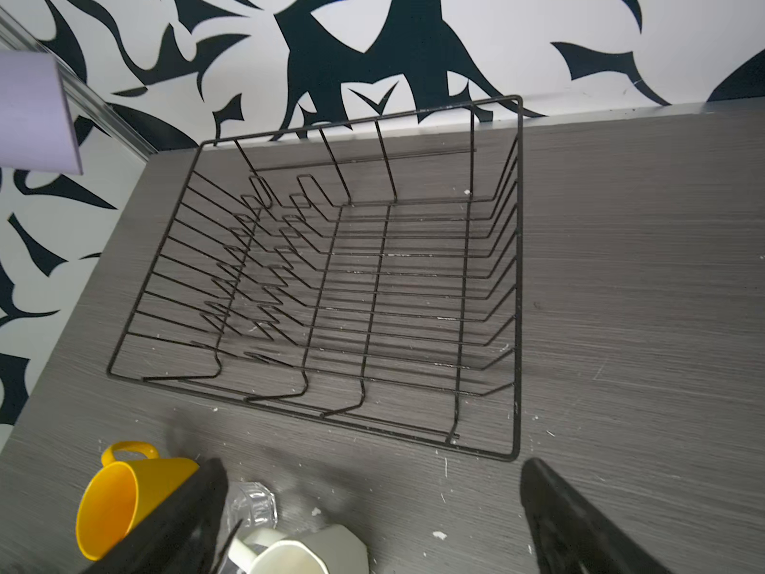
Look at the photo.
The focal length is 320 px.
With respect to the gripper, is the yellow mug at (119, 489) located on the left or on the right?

Left

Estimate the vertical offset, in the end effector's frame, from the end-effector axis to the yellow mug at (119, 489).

0.253 meters down

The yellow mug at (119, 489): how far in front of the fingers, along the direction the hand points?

About 0.159 meters

